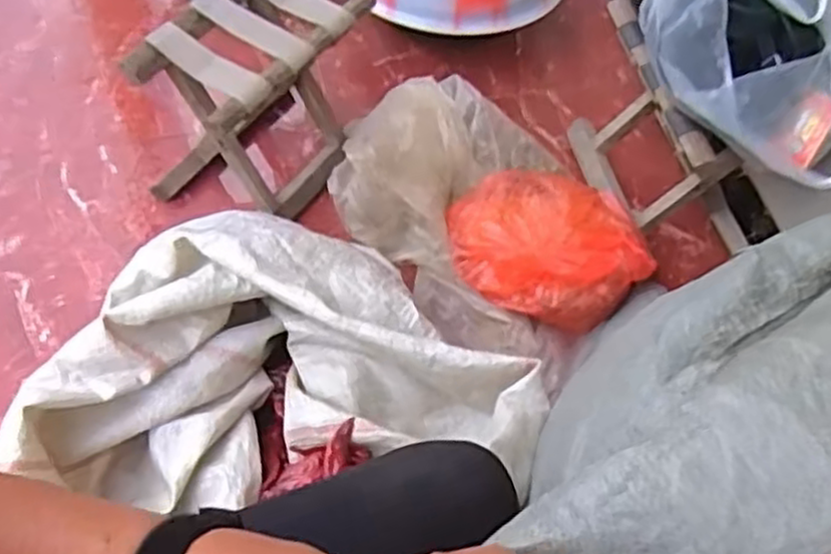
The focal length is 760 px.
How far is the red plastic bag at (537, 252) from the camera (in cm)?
115.4
